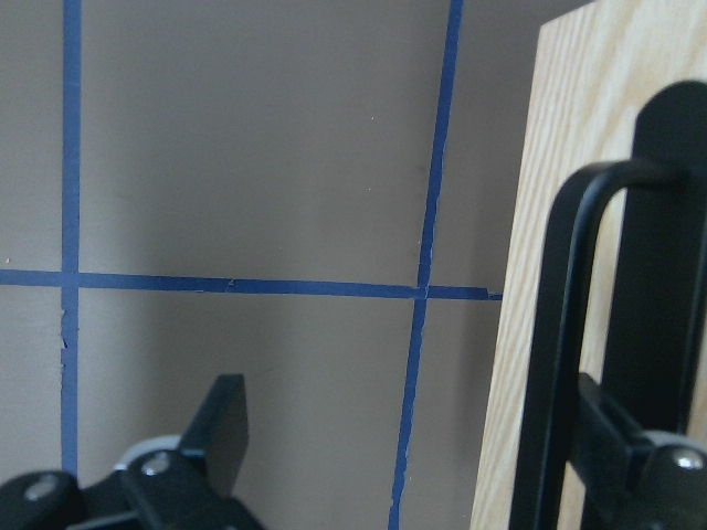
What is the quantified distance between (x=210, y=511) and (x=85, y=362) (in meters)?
0.313

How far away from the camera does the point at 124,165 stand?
33.0cm

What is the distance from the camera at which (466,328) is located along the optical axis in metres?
0.409

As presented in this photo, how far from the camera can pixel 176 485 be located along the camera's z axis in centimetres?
9.3

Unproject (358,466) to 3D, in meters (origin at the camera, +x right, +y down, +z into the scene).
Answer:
(-0.003, 0.161, 0.408)

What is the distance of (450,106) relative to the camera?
0.373 m

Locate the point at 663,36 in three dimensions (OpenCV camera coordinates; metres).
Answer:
(0.095, -0.072, 0.163)

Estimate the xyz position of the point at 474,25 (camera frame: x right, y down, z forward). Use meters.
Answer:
(0.080, -0.169, 0.367)

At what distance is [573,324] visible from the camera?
0.126 metres

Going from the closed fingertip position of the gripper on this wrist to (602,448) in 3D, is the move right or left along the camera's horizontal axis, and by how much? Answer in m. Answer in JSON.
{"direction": "right", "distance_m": 0.042}

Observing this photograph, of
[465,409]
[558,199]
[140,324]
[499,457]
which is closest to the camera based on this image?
[558,199]

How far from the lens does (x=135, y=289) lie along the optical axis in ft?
1.131

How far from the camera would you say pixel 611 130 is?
18.0cm

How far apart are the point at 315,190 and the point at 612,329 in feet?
0.794

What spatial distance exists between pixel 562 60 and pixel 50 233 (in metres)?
0.309

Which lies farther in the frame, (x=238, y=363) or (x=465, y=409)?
(x=465, y=409)

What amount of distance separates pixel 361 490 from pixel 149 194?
0.907 feet

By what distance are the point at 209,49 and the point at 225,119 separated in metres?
0.044

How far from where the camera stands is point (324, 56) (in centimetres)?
34.7

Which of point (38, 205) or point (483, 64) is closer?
point (38, 205)

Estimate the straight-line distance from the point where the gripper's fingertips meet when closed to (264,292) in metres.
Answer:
0.222

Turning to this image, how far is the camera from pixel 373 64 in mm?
355

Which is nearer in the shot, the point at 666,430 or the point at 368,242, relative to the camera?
the point at 666,430

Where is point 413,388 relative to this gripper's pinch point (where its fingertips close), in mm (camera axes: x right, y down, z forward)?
(29, 60, 248)

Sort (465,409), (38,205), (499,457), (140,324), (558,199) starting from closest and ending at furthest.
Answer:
(558,199) → (499,457) → (38,205) → (140,324) → (465,409)

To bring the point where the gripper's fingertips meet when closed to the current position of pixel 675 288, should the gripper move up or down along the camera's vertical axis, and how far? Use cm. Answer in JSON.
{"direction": "up", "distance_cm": 3.2}

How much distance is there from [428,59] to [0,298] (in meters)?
0.324
